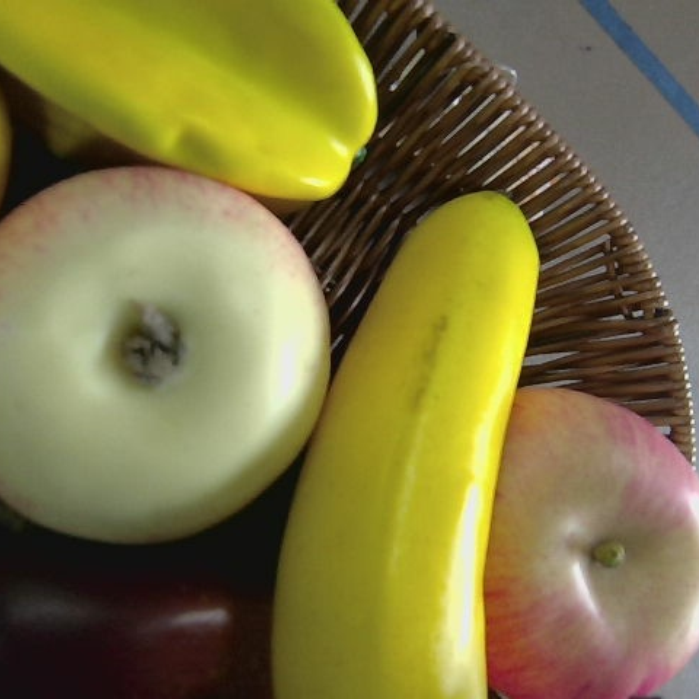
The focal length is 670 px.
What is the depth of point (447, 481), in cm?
13.1
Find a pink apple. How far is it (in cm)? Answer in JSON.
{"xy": [136, 338], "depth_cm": 11.8}
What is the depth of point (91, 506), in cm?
11.8
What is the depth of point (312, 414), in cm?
13.8
